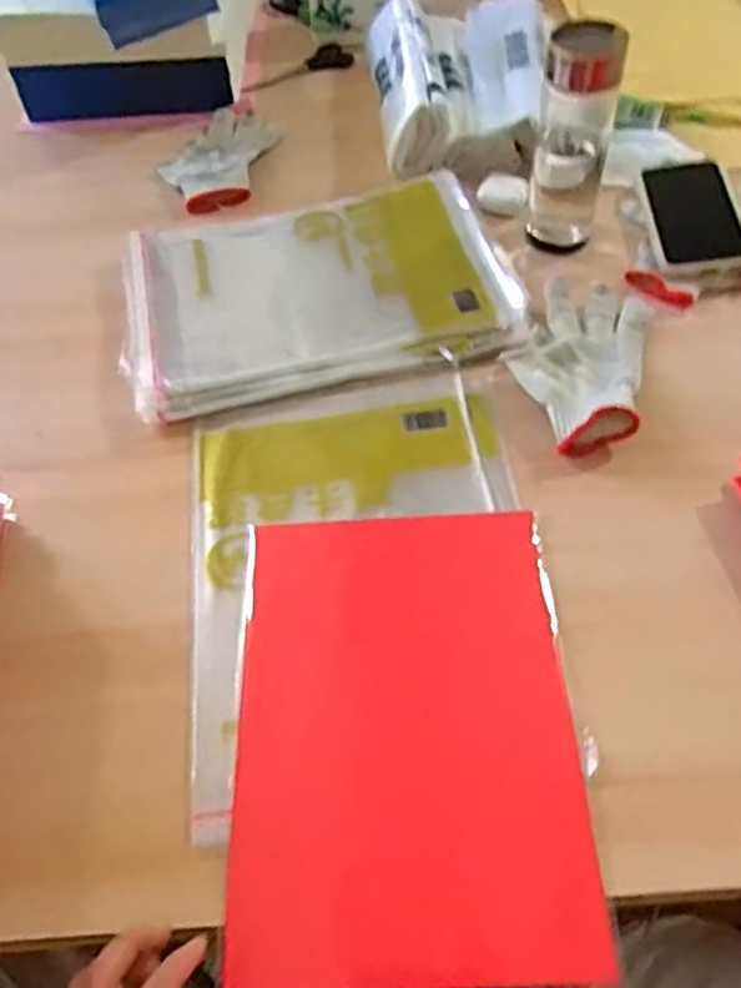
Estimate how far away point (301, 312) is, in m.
0.71
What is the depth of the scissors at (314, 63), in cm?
100.1
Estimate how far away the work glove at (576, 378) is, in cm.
64.3
